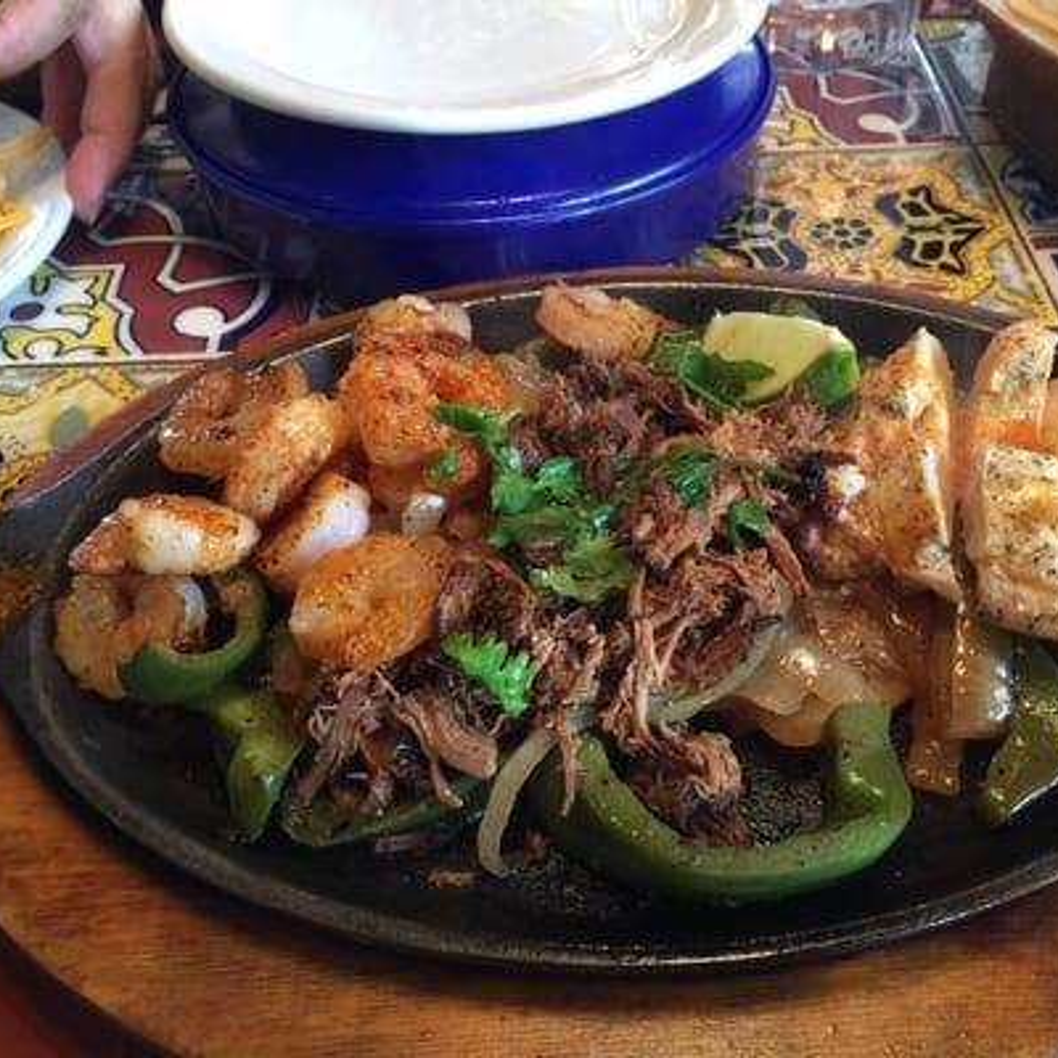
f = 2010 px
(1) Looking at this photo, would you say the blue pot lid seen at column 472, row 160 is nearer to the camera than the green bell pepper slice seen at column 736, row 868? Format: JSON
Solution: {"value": false}
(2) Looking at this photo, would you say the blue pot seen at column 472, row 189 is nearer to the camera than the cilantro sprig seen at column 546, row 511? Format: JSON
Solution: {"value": false}
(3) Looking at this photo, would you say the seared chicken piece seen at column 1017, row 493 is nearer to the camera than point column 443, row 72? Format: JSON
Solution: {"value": true}
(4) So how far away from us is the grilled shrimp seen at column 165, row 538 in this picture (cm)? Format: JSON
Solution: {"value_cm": 47.9}
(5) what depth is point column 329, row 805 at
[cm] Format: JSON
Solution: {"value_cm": 46.7}
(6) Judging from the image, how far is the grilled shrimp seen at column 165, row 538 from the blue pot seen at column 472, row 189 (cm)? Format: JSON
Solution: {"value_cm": 18.3}
